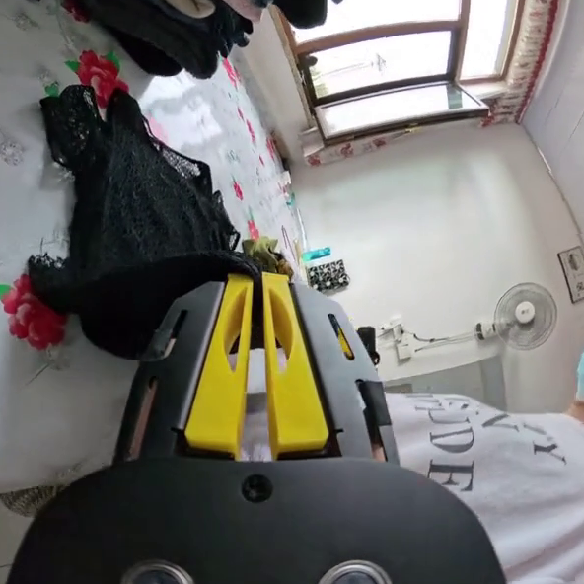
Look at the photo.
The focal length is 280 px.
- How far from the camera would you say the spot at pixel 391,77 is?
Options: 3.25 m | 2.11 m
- 2.11 m
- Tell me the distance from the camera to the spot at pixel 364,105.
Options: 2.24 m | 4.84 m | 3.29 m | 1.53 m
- 2.24 m
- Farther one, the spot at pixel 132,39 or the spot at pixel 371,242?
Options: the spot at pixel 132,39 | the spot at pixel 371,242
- the spot at pixel 371,242
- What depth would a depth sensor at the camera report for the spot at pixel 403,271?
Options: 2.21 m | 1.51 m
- 2.21 m
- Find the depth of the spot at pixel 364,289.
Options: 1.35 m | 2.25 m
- 2.25 m
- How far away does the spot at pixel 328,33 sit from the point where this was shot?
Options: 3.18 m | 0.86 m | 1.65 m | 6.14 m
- 1.65 m
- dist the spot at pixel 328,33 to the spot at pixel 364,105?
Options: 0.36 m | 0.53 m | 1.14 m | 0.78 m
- 0.78 m
